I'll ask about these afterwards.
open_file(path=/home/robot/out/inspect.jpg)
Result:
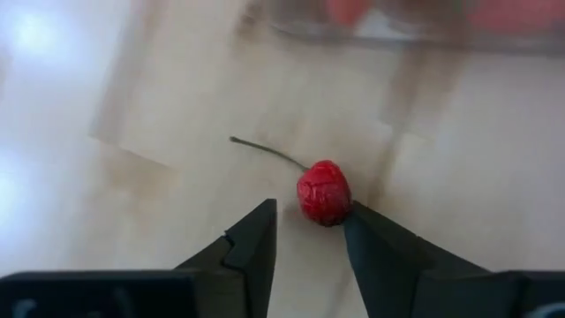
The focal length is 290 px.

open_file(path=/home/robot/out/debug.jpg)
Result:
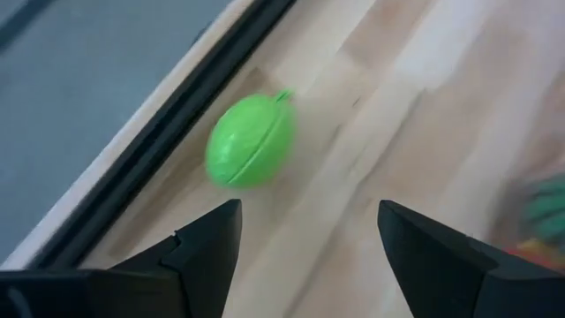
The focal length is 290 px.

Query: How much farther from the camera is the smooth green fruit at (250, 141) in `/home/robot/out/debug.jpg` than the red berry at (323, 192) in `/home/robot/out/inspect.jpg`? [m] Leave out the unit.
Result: 0.081
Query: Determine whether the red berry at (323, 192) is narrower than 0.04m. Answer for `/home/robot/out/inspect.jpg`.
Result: Yes
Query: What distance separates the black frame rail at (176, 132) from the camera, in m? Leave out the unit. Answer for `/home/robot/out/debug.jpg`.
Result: 0.205
